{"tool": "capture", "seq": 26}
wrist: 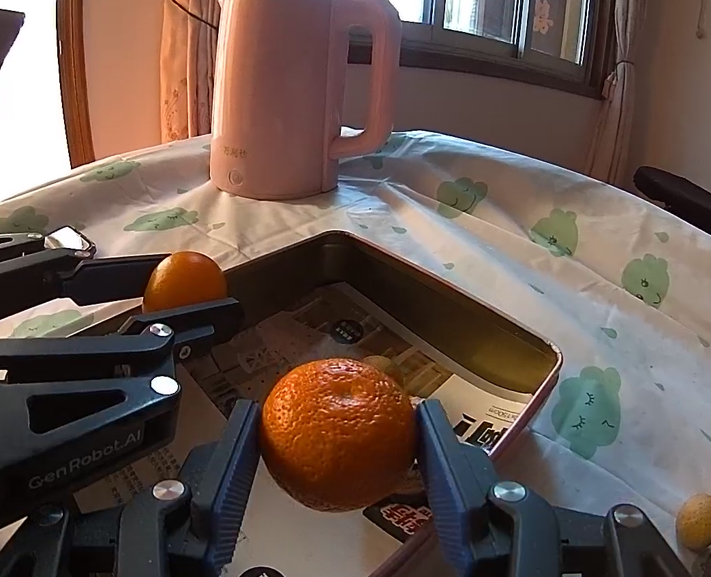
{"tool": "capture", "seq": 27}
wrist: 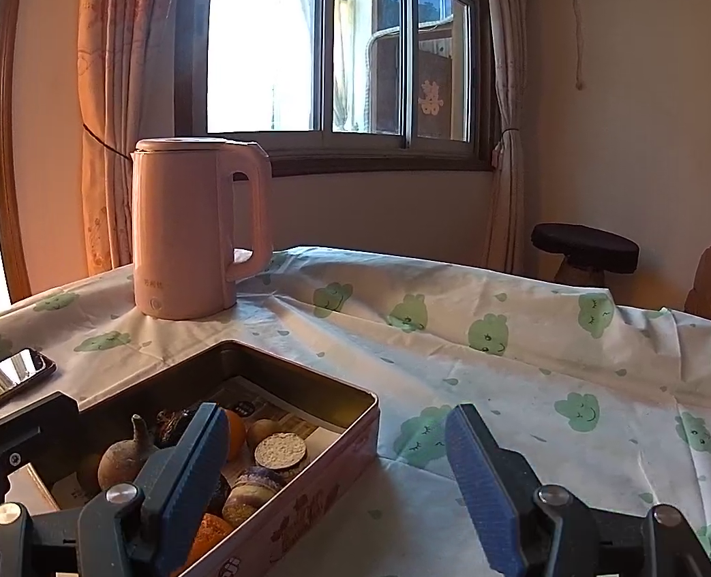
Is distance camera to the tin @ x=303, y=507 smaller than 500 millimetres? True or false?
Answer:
True
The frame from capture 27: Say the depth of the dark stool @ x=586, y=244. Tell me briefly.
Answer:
Roughly 1783 millimetres.
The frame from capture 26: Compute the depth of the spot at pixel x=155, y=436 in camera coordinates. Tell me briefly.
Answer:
Somewhere near 91 millimetres.
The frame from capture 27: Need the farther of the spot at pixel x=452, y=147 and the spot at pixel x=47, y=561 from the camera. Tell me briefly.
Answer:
Looks like the spot at pixel x=452, y=147.
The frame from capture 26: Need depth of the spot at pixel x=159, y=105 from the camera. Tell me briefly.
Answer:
Depth: 882 millimetres.
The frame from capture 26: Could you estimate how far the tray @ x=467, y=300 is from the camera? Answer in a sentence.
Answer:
That's 198 millimetres.
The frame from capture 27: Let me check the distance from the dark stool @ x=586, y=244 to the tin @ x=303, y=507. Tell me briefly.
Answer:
Best guess: 1974 millimetres.
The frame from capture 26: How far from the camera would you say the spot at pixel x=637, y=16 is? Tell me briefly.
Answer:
1430 millimetres.
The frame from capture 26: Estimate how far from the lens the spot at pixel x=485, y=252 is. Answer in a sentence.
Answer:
The camera is 315 millimetres from the spot at pixel x=485, y=252.
